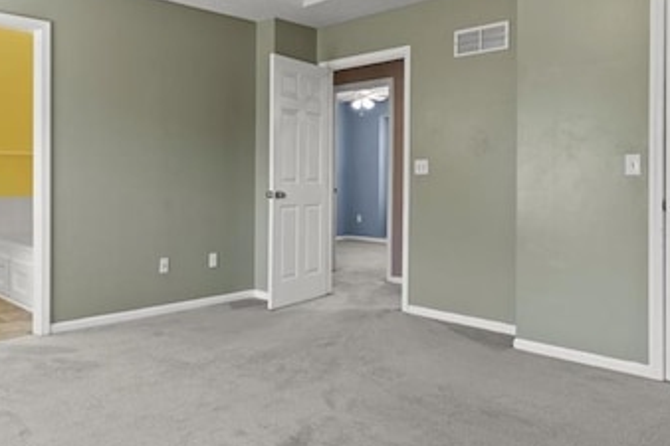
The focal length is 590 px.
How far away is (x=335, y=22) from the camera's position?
18.2ft

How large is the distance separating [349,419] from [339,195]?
8.87 meters

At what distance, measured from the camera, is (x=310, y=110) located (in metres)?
5.40

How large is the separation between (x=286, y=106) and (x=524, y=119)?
1.91 meters

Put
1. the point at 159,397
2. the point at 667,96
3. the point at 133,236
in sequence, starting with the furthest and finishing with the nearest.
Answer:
the point at 133,236
the point at 667,96
the point at 159,397

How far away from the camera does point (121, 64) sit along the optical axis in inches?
169

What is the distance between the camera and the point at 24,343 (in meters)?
3.70

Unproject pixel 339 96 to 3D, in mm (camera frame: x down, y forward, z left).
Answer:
(-2267, 10549, -37)

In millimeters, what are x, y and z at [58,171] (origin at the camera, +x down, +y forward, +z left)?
(-366, 3954, 1980)

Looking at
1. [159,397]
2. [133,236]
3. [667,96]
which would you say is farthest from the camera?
[133,236]

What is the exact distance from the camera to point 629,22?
12.3ft

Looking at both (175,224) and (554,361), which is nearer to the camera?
(554,361)

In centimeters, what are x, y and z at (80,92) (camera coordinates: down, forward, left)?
(-96, 404, 187)

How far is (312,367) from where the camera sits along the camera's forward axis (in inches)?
141

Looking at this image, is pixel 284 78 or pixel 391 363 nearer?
pixel 391 363

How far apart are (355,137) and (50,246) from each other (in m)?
8.27

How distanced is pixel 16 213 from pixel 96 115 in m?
2.52

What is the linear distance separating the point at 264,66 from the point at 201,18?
2.54 feet

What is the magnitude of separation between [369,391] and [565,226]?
1724mm

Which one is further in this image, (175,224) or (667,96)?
(175,224)

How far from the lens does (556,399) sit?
3325 mm

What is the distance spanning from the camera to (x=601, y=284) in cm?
394

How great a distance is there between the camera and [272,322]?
4.64 meters
